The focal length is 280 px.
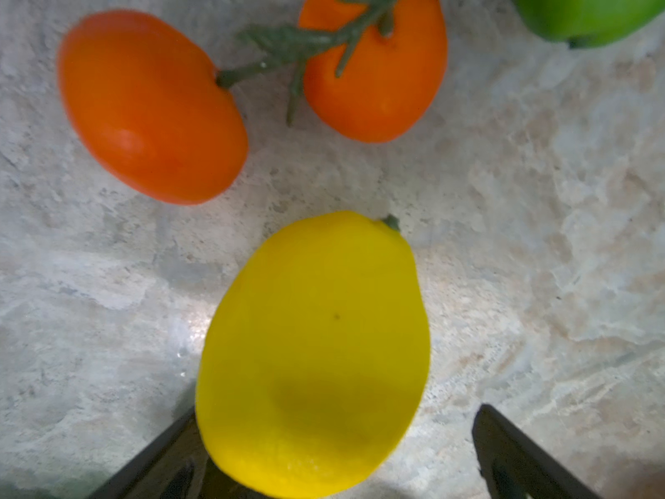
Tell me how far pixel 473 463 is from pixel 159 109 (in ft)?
0.677

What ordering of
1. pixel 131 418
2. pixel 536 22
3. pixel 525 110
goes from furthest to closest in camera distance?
pixel 131 418, pixel 525 110, pixel 536 22

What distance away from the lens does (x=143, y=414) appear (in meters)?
0.132

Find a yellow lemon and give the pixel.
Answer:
[315,354]

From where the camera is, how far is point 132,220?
0.107m

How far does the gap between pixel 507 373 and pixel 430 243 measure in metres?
0.081

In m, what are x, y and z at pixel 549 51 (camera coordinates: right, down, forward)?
(0.077, -0.065, 0.098)

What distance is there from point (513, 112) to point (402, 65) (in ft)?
0.192

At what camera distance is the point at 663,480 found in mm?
170

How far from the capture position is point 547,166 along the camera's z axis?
109 mm

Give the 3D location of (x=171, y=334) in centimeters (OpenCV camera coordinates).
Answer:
(-6.8, 3.4, 12.1)

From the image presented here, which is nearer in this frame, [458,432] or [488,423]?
[488,423]

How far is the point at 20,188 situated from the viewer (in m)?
0.102

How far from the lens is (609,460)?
0.529ft

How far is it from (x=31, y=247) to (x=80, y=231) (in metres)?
0.019

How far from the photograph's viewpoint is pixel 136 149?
0.064 meters

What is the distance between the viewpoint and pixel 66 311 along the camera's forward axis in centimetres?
11.5

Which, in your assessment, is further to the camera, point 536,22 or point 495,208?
point 495,208
